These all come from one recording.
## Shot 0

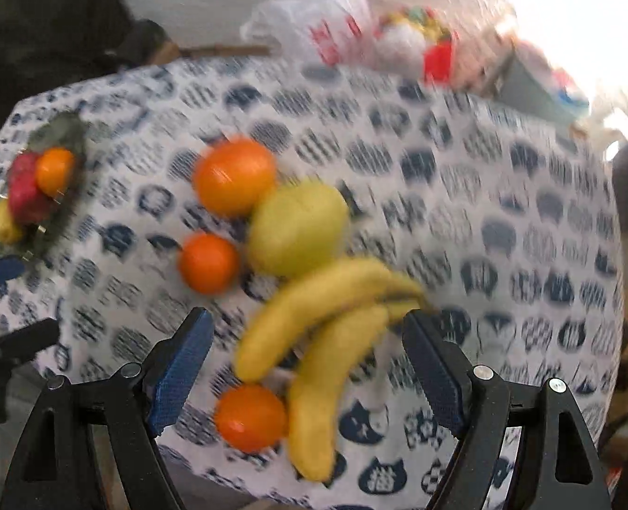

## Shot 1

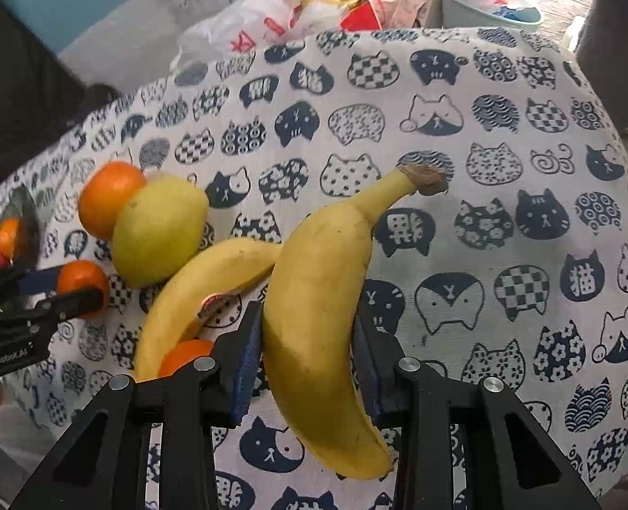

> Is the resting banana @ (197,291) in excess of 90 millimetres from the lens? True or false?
true
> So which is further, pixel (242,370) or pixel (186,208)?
pixel (186,208)
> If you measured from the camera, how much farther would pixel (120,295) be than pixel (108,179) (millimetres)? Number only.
31
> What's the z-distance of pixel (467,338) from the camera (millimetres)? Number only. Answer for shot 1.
146
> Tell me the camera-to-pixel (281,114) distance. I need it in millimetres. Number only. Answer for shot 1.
208
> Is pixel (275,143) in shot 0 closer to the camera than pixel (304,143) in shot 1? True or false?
false
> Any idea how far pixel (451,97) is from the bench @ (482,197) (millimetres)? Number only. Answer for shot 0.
108
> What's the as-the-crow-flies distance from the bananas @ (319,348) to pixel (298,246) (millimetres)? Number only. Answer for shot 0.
71
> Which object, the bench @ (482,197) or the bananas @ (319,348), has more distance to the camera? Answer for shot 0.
bench
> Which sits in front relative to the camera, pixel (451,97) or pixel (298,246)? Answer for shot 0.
pixel (298,246)
